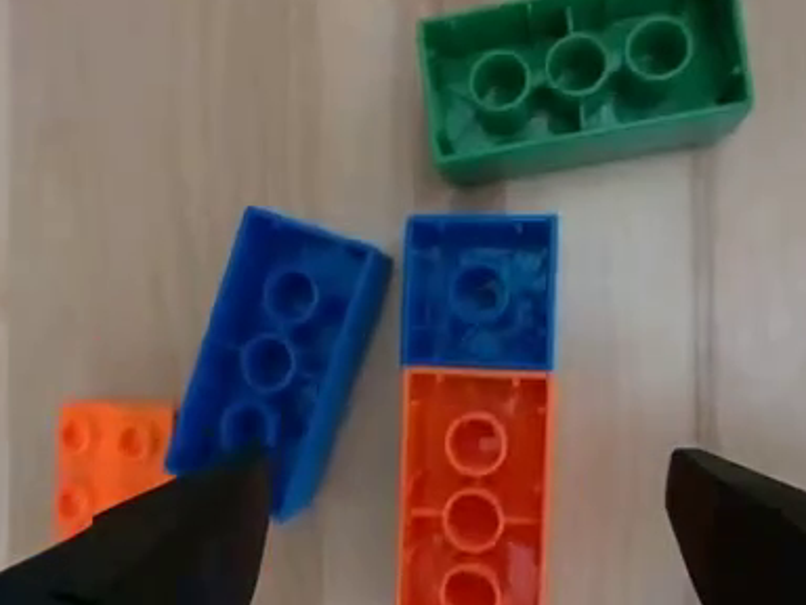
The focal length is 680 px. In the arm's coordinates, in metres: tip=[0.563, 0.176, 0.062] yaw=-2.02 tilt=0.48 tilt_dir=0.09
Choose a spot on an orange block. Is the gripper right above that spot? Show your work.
Orange block: pixel (475, 410)
Spot straight below the gripper: (508, 447)
Error right in the picture ≈ -0.006 m
Error up in the picture ≈ 0.007 m
Picture right, in the arm's axes = (cos(yaw), sin(yaw)) = (cos(-2.02), sin(-2.02)) = (-0.434, -0.901)
Picture up, in the arm's axes = (-sin(yaw), cos(yaw)) = (0.901, -0.434)
Move = error right · picture right + error up · picture up = -0.006 · (-0.434, -0.901) + 0.007 · (0.901, -0.434) = (0.009, 0.002) m
Target = tip + move = (0.563, 0.176) + (0.009, 0.002) = (0.572, 0.178) m
Length of the move = √(0.009² + 0.002²) = 0.009 m
Lined up (within 0.02 m)? 0.009 < 0.02, so yes
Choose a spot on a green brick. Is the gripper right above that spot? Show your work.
Green brick: pixel (586, 74)
Spot straight below the gripper: (508, 447)
Error right in the picture ≈ 0.017 m
Error up in the picture ≈ 0.079 m
Picture right, in the arm's axes = (cos(yaw), sin(yaw)) = (cos(-2.02), sin(-2.02)) = (-0.434, -0.901)
Picture up, in the arm's axes = (-sin(yaw), cos(yaw)) = (0.901, -0.434)
Move = error right · picture right + error up · picture up = 0.017 · (-0.434, -0.901) + 0.079 · (0.901, -0.434) = (0.064, -0.050) m
Target = tip + move = (0.563, 0.176) + (0.064, -0.050) = (0.627, 0.126) m
Length of the move = √(0.064² + (-0.050)²) = 0.081 m
Lined up (within 0.02 m)? 0.081 ≥ 0.02, so no
